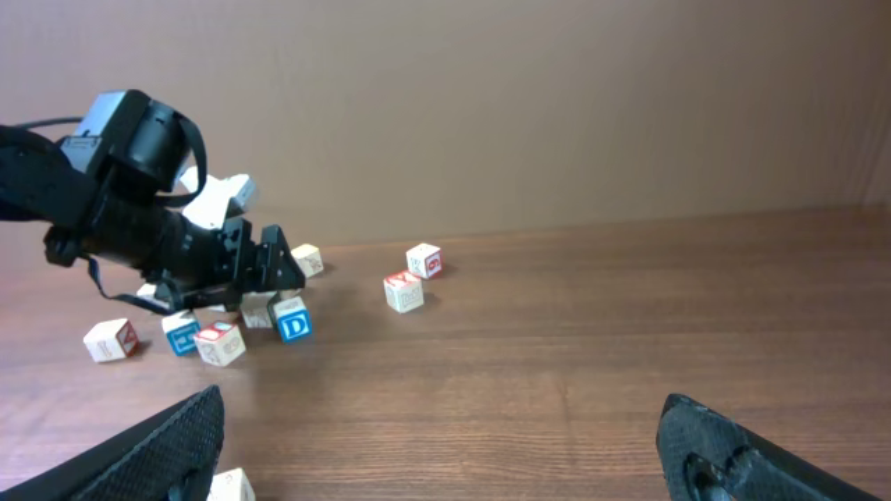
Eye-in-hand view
Input: To end up at the wooden cube @ (x=217, y=340), should the pale block @ (x=404, y=290) be nudged left or right?
Output: left
Input: hand left of the blue-marked cube @ (x=181, y=326)?
Output: no
Input: Moving the gripper 36 centimetres ahead, are its fingertips left short of the wooden cube @ (x=217, y=340)?
Output: no
